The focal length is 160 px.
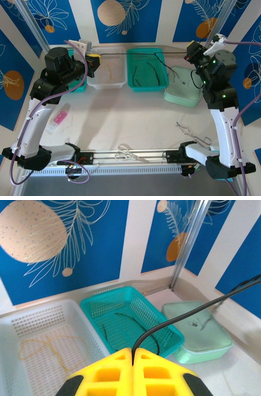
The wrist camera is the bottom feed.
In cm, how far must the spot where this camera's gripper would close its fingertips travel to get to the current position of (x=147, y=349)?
55.9

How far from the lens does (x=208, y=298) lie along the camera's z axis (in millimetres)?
855

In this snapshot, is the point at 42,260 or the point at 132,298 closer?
the point at 42,260

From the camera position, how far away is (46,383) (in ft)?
1.57

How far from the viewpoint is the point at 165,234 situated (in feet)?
2.39

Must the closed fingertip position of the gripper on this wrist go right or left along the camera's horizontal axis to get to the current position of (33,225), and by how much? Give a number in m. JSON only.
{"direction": "left", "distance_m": 0.263}

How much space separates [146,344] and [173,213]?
56.1cm

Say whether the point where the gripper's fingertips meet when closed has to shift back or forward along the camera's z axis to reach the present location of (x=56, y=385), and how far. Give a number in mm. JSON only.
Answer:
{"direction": "forward", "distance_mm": 385}

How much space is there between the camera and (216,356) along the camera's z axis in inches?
24.20

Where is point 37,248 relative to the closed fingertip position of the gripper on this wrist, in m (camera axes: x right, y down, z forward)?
(-0.274, -0.180, 0.373)

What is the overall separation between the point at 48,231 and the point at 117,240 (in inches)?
9.63

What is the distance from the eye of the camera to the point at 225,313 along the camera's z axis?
796 millimetres

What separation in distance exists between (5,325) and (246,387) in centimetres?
85.7

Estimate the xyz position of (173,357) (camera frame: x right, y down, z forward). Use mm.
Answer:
(164, 230, 617)

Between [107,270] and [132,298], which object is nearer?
[107,270]

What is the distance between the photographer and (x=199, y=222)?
76.6 centimetres

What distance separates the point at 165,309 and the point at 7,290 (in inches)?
22.42

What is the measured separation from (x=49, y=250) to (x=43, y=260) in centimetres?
3.7

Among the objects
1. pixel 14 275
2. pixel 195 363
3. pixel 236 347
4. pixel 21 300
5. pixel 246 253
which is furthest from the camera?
pixel 236 347

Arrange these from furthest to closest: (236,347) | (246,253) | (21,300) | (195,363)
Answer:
(236,347)
(246,253)
(195,363)
(21,300)

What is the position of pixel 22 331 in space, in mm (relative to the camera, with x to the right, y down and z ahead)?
(-384, 118, 561)

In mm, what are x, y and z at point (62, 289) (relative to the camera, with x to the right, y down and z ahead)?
(-255, -31, 603)

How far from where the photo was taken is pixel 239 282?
709mm

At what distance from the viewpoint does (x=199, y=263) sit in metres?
0.84

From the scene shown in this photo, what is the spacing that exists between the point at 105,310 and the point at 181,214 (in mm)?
547

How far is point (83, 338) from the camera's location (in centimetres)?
58.2

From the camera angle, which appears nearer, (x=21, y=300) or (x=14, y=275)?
(x=14, y=275)
